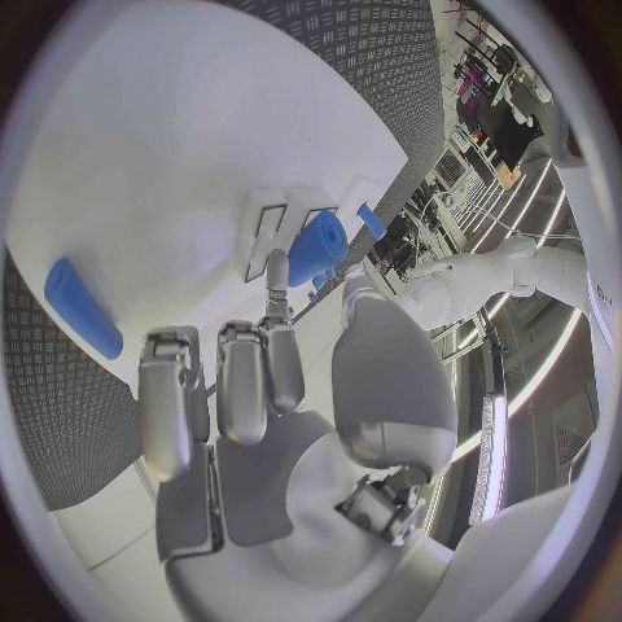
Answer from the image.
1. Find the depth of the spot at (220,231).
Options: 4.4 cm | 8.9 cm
8.9 cm
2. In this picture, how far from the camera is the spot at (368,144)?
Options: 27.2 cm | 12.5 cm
12.5 cm
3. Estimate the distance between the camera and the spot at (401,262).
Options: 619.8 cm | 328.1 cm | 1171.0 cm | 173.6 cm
173.6 cm
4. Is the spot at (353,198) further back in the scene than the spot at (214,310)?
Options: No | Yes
Yes
